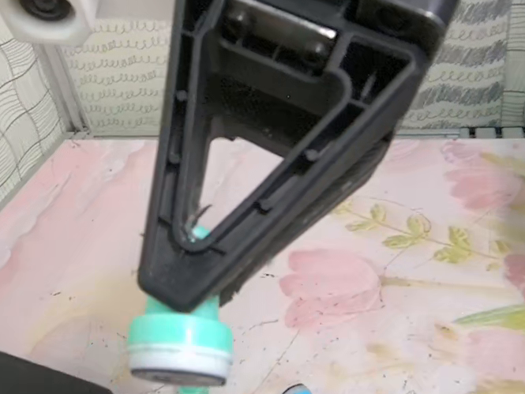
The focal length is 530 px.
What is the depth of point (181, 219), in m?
0.128
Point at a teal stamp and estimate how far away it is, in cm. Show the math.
Location: (178, 342)
Edges: (128, 342), (232, 342)
Apparent size = 232 - 128 = 104 px
True size ~ 2.4 cm
Distance from the camera = focal length * true size / apparent size = 530 * 2.4 / 104 = 12.2 cm
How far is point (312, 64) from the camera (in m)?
0.133
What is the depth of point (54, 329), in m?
0.578
